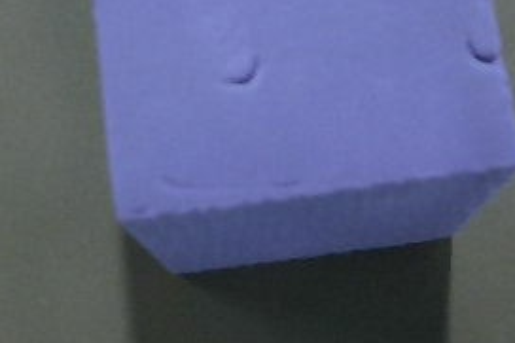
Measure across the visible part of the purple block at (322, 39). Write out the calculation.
Physical size ≈ 6.1 cm
Edges: (101, 69), (495, 17)
Size in the image = √((495 - 101)² + (69 - 17)²) = 397 px
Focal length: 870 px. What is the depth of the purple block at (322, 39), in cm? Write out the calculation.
Depth = focal length · physical size / size in the image = 870 · 6.1 / 397 = 13.4 cm
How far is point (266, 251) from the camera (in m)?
0.174
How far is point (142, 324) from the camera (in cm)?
18.7
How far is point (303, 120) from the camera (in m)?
0.131
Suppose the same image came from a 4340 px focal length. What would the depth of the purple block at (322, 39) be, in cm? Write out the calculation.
Depth = focal length · physical size / size in the image = 4340 · 6.1 / 397 = 66.7 cm
